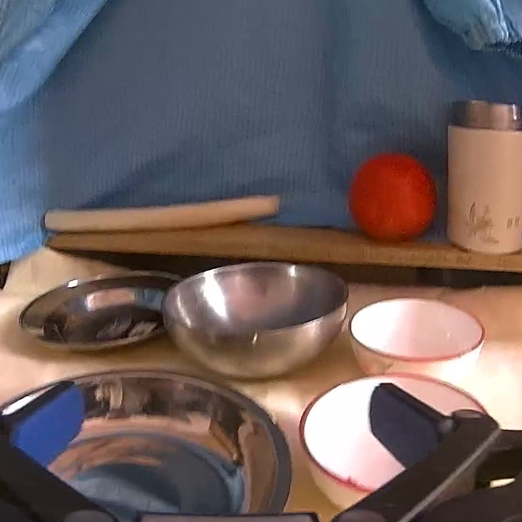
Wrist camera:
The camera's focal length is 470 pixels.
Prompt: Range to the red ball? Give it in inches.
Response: 13.8 inches

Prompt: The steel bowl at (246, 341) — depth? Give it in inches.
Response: 10.9 inches

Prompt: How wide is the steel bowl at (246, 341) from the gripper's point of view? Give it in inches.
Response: 4.4 inches

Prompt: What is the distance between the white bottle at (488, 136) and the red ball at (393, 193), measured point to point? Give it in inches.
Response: 3.5 inches

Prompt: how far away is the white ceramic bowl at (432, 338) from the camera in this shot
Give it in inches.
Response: 12.6 inches

